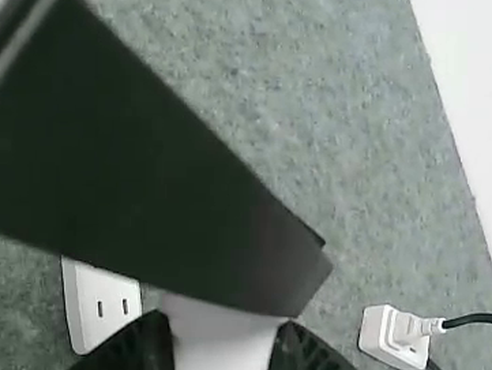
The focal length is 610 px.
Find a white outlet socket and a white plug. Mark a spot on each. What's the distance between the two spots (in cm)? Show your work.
White outlet socket: at (102, 299), depth ≈ 27.7 cm
White plug: at (393, 336), depth ≈ 38.7 cm
Offset across the image ≈ 15.8 cm
Depth offset = 38.7 − 27.7 = 11.0 cm
Distance = √(offset across the image² + depth offset²) = √(15.8² + 11.0²) = 19.3 cm
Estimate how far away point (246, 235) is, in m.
0.090
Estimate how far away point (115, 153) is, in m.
0.067
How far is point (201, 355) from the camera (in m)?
0.116
